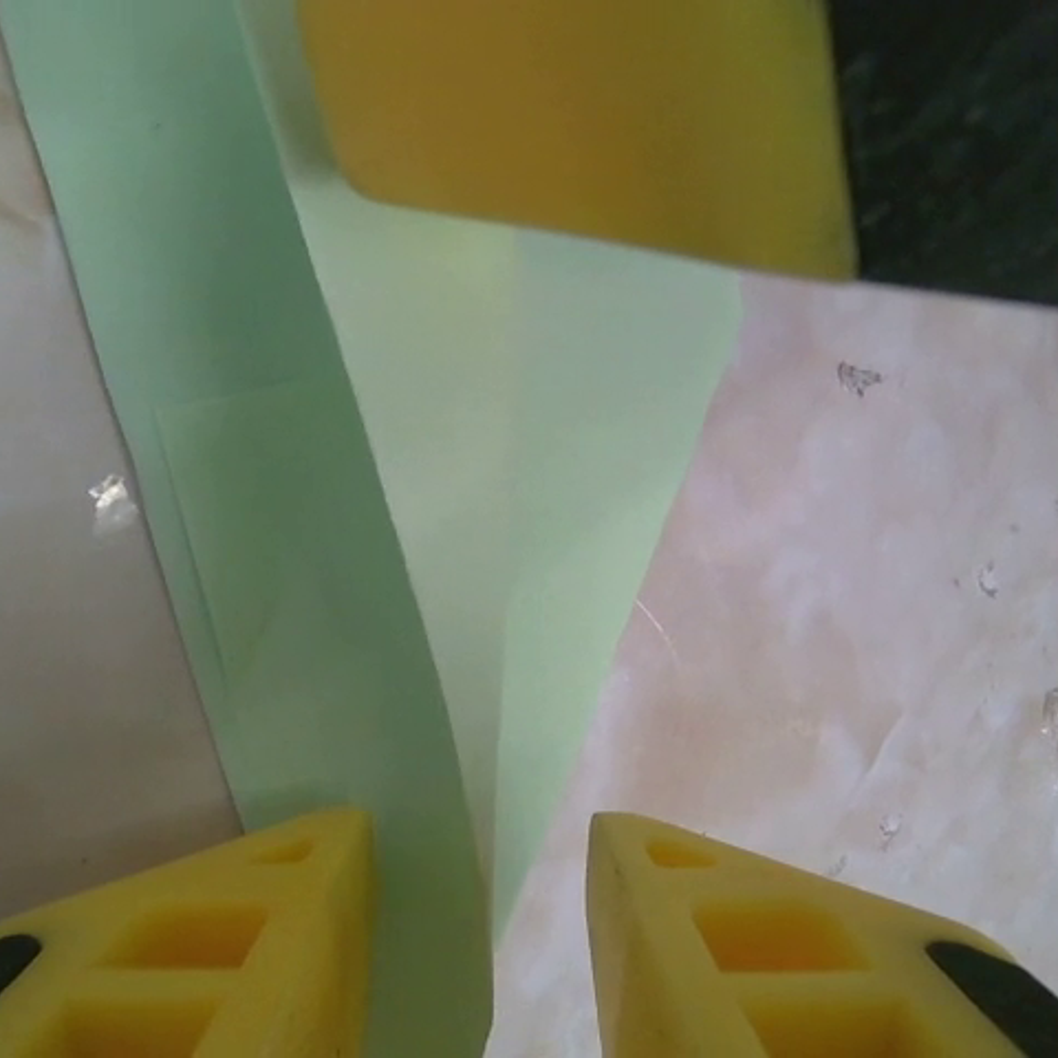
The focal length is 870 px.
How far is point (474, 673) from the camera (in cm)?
11.0
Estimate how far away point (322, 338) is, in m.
0.10
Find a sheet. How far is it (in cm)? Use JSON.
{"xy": [294, 508], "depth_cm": 9.8}
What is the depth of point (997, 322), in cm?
18.0
